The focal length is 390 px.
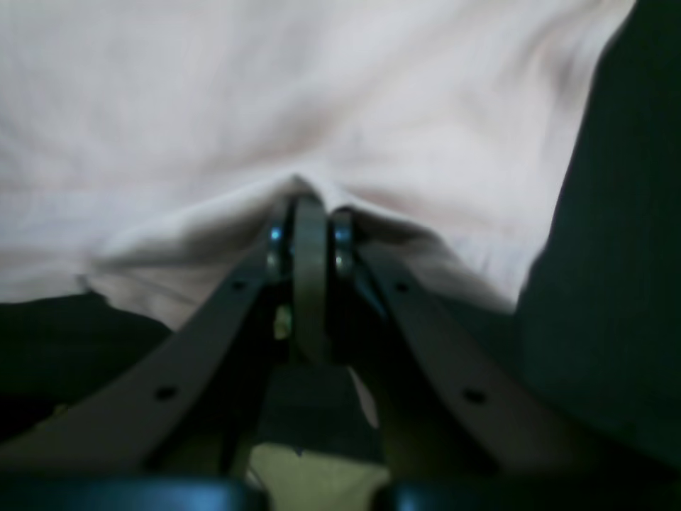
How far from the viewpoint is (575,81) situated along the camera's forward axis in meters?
0.163

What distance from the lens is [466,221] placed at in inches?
6.42

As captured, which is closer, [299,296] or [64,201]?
[299,296]

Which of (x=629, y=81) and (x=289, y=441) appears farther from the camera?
(x=289, y=441)

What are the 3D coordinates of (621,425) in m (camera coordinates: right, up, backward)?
(0.125, -0.076, -0.180)

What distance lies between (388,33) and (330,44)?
0.027 meters

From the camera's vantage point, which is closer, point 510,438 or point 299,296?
point 510,438

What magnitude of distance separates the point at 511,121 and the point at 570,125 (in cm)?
2.4

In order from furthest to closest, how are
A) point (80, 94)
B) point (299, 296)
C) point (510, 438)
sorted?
point (80, 94)
point (299, 296)
point (510, 438)

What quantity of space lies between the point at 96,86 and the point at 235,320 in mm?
218

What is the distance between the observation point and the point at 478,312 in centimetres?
18.0

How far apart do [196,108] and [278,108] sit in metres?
0.048

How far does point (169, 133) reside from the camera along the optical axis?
21.0 centimetres

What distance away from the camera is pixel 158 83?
207 millimetres

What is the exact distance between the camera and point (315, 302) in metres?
0.092

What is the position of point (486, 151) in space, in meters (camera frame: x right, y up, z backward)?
(0.059, 0.042, -0.161)

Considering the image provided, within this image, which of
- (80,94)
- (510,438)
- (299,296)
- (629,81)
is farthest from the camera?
(80,94)

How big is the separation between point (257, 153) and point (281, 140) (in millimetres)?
15

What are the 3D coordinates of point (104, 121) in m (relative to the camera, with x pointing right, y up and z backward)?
(-0.138, 0.078, -0.218)

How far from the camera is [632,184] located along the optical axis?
0.165 meters

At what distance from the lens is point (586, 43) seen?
0.523ft

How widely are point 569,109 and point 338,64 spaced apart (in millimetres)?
101

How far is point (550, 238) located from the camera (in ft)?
0.569
